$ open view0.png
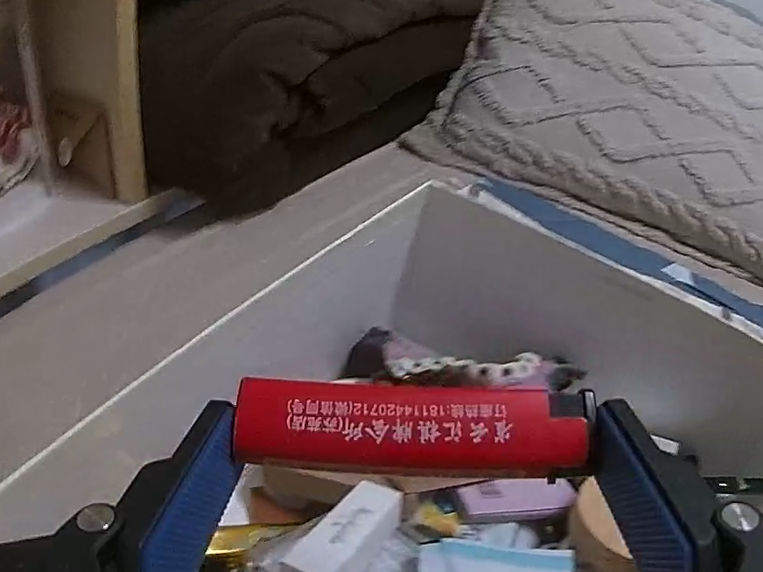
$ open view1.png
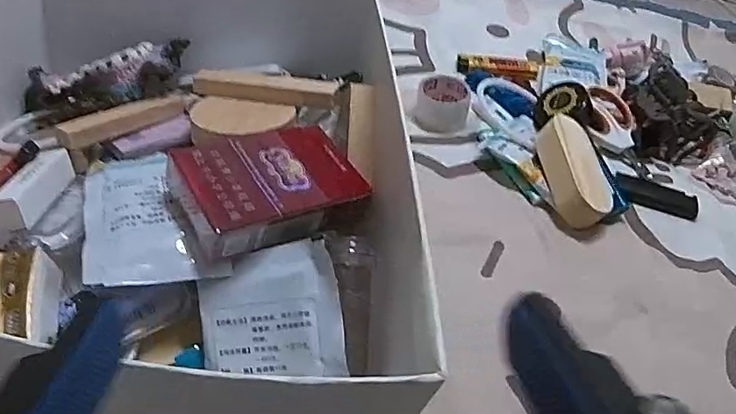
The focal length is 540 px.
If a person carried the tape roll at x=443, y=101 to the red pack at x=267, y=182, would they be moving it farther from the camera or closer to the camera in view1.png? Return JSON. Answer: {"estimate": "closer"}
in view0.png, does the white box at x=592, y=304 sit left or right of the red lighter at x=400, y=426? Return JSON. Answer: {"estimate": "right"}
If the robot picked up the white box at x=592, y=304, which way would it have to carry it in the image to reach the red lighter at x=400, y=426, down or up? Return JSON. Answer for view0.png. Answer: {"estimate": "down"}
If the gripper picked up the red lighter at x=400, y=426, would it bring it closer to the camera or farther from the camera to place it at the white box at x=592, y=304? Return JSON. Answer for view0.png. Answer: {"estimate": "farther"}
